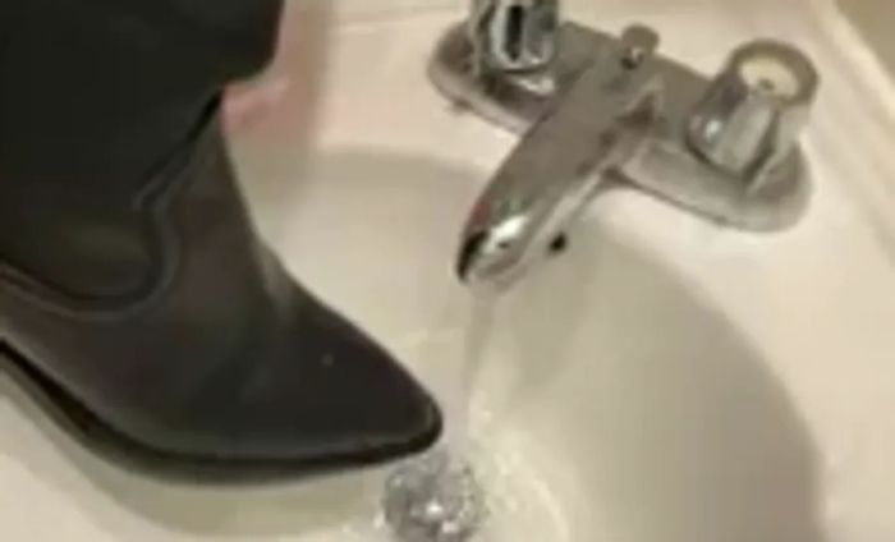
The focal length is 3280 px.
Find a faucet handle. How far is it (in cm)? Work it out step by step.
Position in the image: (754, 109)
Edge pixels: (716, 166), (797, 49)
Apparent size = √((797 - 716)² + (166 - 49)²) = 142 px
Physical size ≈ 5.4 cm
Depth = focal length × physical size / apparent size = 3280 × 5.4 / 142 = 124.7 cm
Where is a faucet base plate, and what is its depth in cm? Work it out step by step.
Position in the image: (665, 136)
Edge pixels: (440, 44), (803, 207)
Apparent size = √((803 - 440)² + (207 - 44)²) = 398 px
Physical size ≈ 15.2 cm
Depth = focal length × physical size / apparent size = 3280 × 15.2 / 398 = 125.3 cm
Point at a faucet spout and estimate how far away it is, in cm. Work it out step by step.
Position in the image: (563, 162)
Edge pixels: (471, 283), (657, 37)
Apparent size = √((657 - 471)² + (283 - 37)²) = 308 px
Physical size ≈ 11.2 cm
Depth = focal length × physical size / apparent size = 3280 × 11.2 / 308 = 119.3 cm
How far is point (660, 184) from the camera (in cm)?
125.0
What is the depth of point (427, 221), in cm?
129.1
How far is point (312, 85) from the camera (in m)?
1.272
